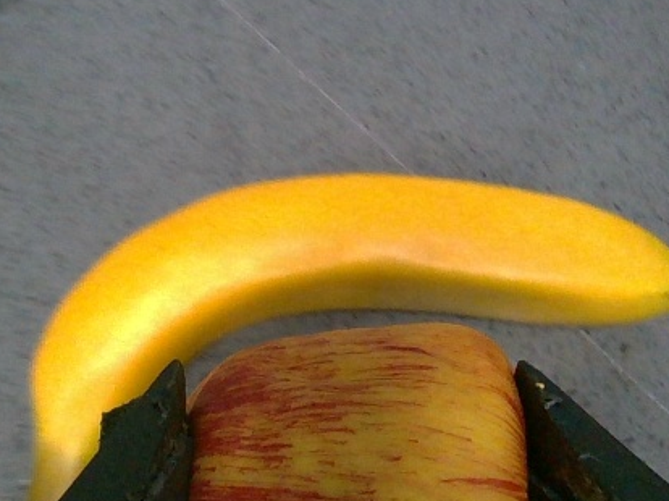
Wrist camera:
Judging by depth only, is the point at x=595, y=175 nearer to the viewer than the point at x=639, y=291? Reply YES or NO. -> NO
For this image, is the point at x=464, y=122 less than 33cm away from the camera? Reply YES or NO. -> YES
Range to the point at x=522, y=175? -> 23.2cm
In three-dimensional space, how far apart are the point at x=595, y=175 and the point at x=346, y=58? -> 10.5cm
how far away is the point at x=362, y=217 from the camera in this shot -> 17.9cm
